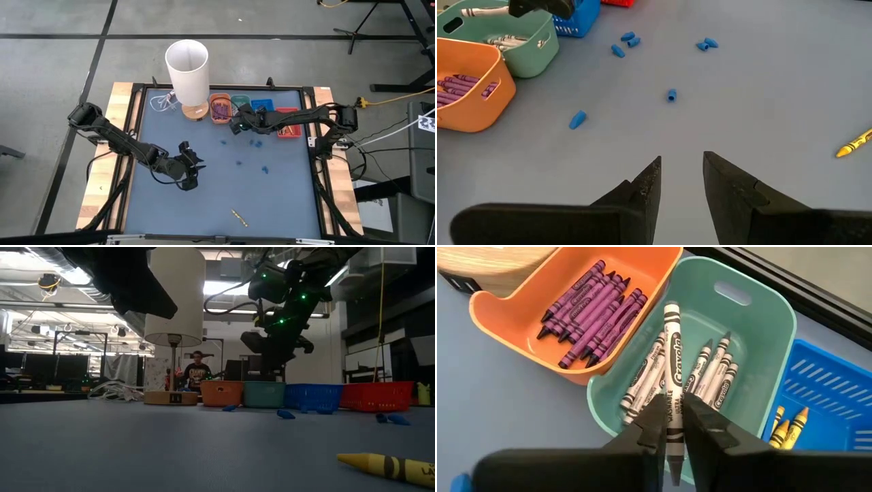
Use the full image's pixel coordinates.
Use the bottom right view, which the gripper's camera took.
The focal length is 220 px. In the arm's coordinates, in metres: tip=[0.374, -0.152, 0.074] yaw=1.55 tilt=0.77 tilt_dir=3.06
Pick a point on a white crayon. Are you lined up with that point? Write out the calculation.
White crayon: pixel (670, 349)
Going straight down, the gripper lands at: (660, 428)
Gap right in the picture: about -0.003 m
Gap up in the picture: about 0.026 m
Picture right, in the arm's axes = (cos(yaw), sin(yaw)) = (cos(1.55), sin(1.55)) = (0.021, 1.000)
Picture up, in the arm's axes = (-sin(yaw), cos(yaw)) = (-1.000, 0.021)
Move = gap right * picture right + gap up * picture up = -0.003 * (0.021, 1.000) + 0.026 * (-1.000, 0.021) = (-0.026, -0.002) m
New position = tip + move = (0.374, -0.152) + (-0.026, -0.002) = (0.348, -0.154) m
Distance to move = sqrt((-0.026)^2 + (-0.002)^2) = 0.026 m
Lined up (within 0.02 m)? 0.026 >= 0.02, so no
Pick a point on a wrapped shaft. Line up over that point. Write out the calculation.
Wrapped shaft: pixel (672, 391)
Going straight down, the gripper lands at: (660, 428)
Gap right in the picture: about -0.002 m
Gap up in the picture: about 0.005 m
Picture right, in the arm's axes = (cos(yaw), sin(yaw)) = (cos(1.55), sin(1.55)) = (0.021, 1.000)
Picture up, in the arm's axes = (-sin(yaw), cos(yaw)) = (-1.000, 0.021)
Move = gap right * picture right + gap up * picture up = -0.002 * (0.021, 1.000) + 0.005 * (-1.000, 0.021) = (-0.005, -0.002) m
New position = tip + move = (0.374, -0.152) + (-0.005, -0.002) = (0.369, -0.154) m
Distance to move = sqrt((-0.005)^2 + (-0.002)^2) = 0.005 m
Lined up already (within 0.02 m)? 0.005 < 0.02, so yes
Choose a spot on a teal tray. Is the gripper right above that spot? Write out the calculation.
Teal tray: pixel (756, 297)
Going straight down, the gripper lands at: (660, 428)
Gap right in the picture: about 0.076 m
Gap up in the picture: about 0.100 m
Picture right, in the arm's axes = (cos(yaw), sin(yaw)) = (cos(1.55), sin(1.55)) = (0.021, 1.000)
Picture up, in the arm's axes = (-sin(yaw), cos(yaw)) = (-1.000, 0.021)
Move = gap right * picture right + gap up * picture up = 0.076 * (0.021, 1.000) + 0.100 * (-1.000, 0.021) = (-0.098, 0.078) m
New position = tip + move = (0.374, -0.152) + (-0.098, 0.078) = (0.276, -0.074) m
Distance to move = sqrt((-0.098)^2 + 0.078^2) = 0.125 m
Lined up (within 0.02 m)? 0.125 >= 0.02, so no
